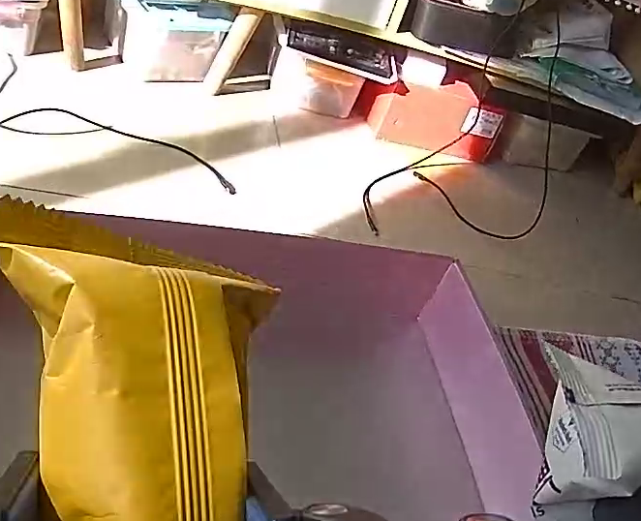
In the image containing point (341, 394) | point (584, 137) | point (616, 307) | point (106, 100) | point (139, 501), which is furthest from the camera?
point (584, 137)

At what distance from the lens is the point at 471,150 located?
125.2 cm

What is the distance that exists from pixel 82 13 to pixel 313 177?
1.451 feet

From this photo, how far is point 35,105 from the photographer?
97.6 cm

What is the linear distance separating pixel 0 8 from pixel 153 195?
40.7 cm

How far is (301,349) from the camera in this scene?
349mm

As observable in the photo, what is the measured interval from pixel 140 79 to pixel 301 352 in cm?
87.2

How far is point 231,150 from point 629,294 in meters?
0.726

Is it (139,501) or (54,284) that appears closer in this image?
(139,501)

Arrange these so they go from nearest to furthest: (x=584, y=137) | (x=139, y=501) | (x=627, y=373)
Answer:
(x=139, y=501) < (x=627, y=373) < (x=584, y=137)

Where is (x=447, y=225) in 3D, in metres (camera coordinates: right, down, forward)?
(0.197, -0.055, 1.100)

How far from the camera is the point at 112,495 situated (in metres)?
0.112

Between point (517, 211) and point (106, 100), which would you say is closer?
point (106, 100)

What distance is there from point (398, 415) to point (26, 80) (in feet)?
2.919

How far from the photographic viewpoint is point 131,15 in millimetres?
1055

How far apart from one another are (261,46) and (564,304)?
0.631 metres

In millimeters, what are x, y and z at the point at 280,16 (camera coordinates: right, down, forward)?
(-50, -383, 1098)

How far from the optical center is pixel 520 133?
1.276 metres

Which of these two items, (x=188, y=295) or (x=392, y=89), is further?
(x=392, y=89)

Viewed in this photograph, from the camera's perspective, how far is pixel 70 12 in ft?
3.281

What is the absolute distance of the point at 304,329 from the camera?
1.177ft

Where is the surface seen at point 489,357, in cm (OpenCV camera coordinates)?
(8.2, 4.5, 33.8)

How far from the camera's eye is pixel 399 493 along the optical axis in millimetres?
308
